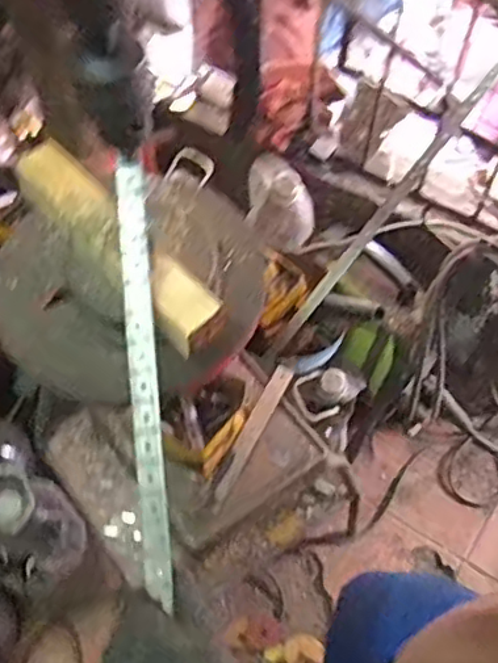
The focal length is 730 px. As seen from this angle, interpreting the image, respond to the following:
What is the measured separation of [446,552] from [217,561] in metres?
0.447

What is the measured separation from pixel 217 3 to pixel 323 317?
0.577 metres

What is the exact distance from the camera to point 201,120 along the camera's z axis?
1.374 metres

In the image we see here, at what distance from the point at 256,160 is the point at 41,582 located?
0.824m

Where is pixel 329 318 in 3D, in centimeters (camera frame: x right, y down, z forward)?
(13.2, -2.1, 119.7)

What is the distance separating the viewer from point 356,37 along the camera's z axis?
1269 mm

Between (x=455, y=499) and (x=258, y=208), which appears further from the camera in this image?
(x=455, y=499)

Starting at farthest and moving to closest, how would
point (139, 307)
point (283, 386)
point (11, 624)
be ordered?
1. point (11, 624)
2. point (283, 386)
3. point (139, 307)

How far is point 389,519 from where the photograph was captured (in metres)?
1.430

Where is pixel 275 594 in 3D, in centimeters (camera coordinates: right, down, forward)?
(4.9, 48.9, 133.4)

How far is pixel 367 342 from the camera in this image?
1.236 m

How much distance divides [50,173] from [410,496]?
1081 millimetres

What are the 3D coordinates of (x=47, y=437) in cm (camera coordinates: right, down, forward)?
(-33.9, 18.0, 123.2)

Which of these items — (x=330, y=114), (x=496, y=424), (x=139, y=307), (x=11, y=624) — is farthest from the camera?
(x=496, y=424)

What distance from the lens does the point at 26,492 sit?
3.448ft

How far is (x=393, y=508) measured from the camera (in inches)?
57.10

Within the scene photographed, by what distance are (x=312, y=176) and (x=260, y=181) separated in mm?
95

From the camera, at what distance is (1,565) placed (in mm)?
1190

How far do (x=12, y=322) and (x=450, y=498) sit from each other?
1070mm

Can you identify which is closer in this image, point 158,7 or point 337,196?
point 158,7

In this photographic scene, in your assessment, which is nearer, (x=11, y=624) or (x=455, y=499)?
(x=11, y=624)

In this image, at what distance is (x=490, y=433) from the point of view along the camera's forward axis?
5.127 feet

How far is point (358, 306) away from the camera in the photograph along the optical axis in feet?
3.911
